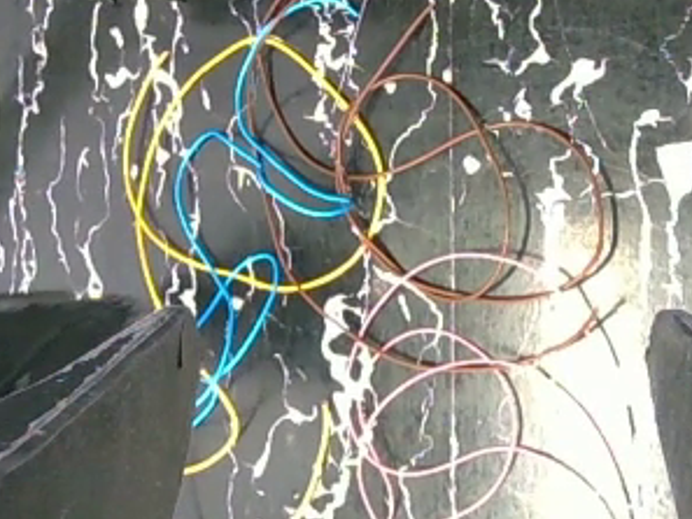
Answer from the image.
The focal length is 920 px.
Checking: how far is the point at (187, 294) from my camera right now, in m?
Depth: 0.444 m.
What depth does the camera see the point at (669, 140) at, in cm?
About 30.2 cm from the camera.
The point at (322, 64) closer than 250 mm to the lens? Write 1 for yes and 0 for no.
0
